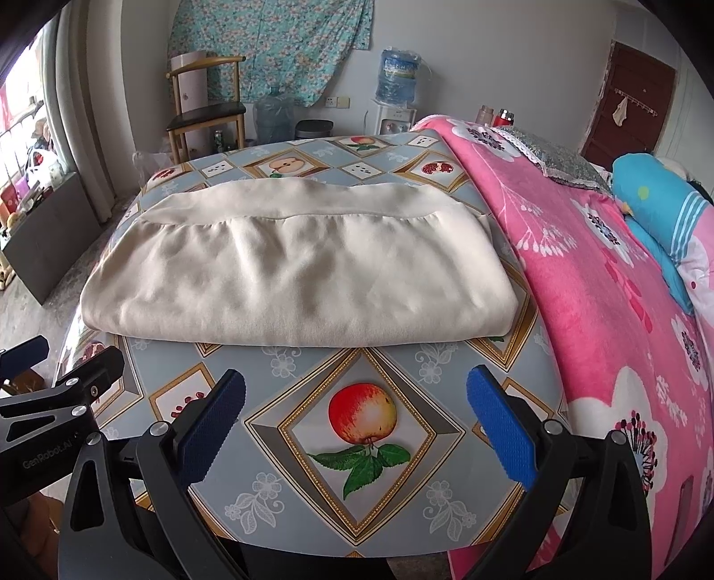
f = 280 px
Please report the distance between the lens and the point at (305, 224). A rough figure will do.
0.30 m.
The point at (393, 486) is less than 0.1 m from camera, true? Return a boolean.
False
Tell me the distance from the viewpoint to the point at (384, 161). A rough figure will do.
About 0.51 m.
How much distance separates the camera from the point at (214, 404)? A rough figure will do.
Estimated at 0.08 m.
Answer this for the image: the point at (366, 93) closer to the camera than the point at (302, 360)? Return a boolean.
False
